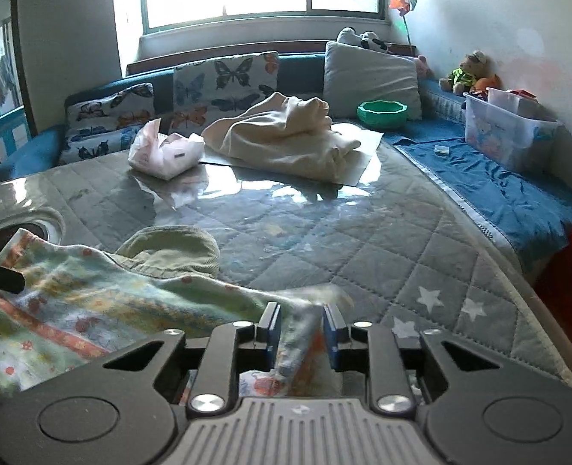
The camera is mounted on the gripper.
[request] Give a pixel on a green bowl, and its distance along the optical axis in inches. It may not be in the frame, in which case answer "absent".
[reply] (x=382, y=112), 57.8 in
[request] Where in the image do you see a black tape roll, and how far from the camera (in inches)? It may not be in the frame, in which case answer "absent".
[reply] absent
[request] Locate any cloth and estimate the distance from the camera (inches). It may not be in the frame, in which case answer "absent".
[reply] (x=86, y=301), 8.4 in
